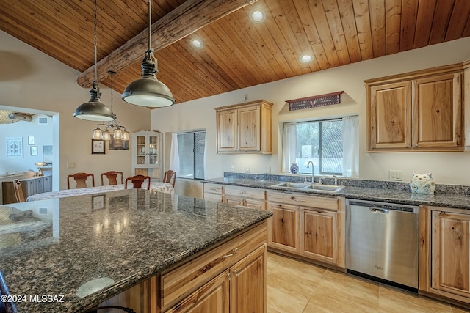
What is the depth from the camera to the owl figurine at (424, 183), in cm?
228.5
